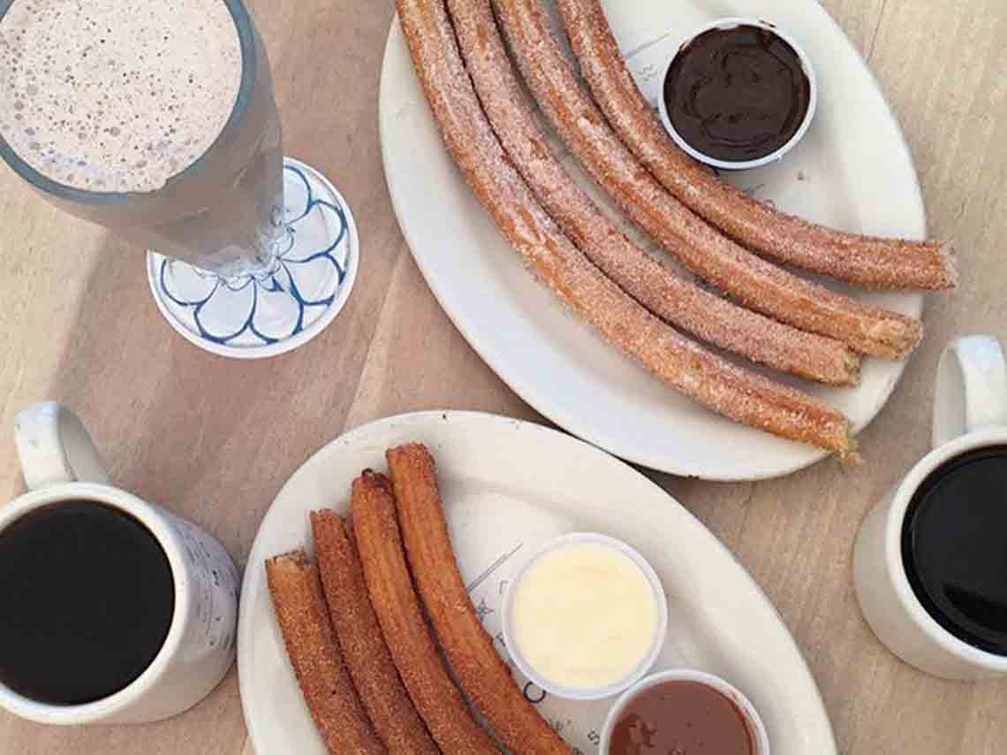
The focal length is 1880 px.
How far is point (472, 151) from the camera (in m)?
0.829
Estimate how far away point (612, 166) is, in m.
0.834
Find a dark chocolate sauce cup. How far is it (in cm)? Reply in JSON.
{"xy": [696, 678], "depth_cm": 78.3}
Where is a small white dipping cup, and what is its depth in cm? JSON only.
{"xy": [657, 625], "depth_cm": 79.0}
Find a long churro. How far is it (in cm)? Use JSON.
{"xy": [409, 622], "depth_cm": 80.2}
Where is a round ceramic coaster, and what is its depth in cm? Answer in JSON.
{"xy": [276, 290], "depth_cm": 85.9}
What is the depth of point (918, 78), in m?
0.871
